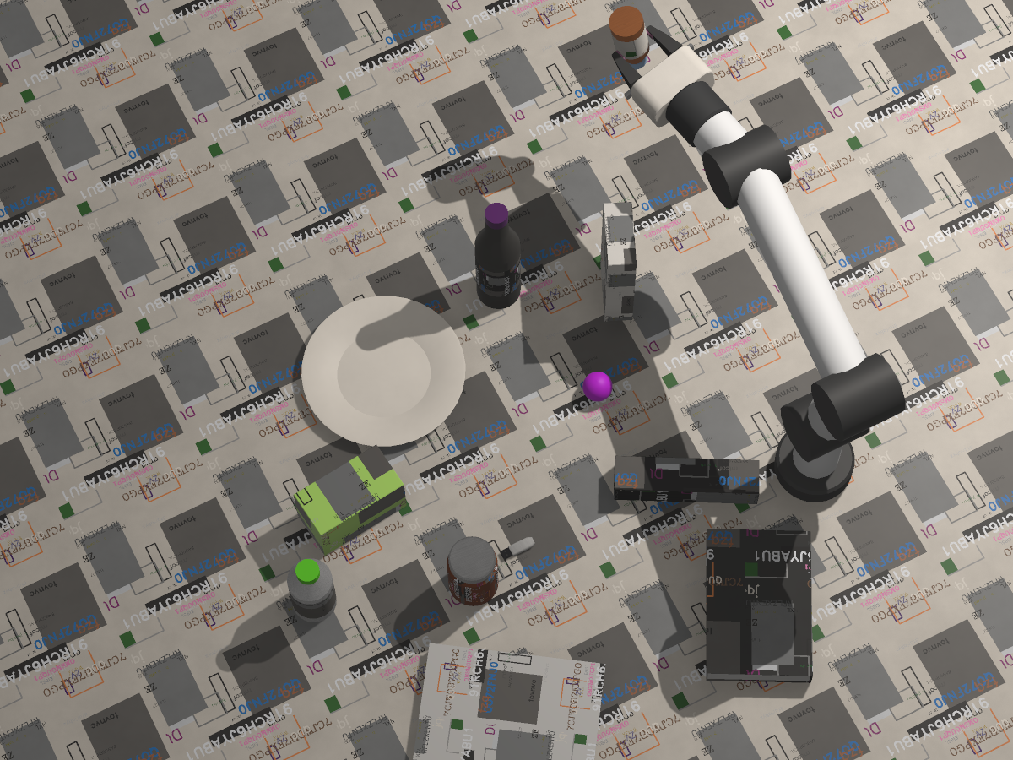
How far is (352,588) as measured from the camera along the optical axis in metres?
3.61

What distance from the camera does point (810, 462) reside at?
357.8 centimetres

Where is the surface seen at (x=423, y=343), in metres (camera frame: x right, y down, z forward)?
(-0.112, -0.049, 3.737)

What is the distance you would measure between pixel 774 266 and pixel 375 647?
71.3 centimetres

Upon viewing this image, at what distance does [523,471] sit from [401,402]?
190mm

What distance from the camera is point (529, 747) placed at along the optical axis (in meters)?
3.50

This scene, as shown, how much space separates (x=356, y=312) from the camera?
147.56 inches

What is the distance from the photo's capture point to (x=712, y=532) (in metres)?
3.60

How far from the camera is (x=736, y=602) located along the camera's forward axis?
11.692 feet

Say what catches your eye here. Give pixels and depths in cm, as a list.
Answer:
- book (759,605): 356.2 cm
- jar (472,571): 351.0 cm

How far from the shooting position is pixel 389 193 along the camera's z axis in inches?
150.89

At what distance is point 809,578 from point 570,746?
0.38 metres

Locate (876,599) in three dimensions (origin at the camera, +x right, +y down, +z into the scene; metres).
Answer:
(0.479, 0.284, 3.596)

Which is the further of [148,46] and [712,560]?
[148,46]

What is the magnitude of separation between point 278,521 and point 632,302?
1.809ft

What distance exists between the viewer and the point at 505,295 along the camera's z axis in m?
3.72
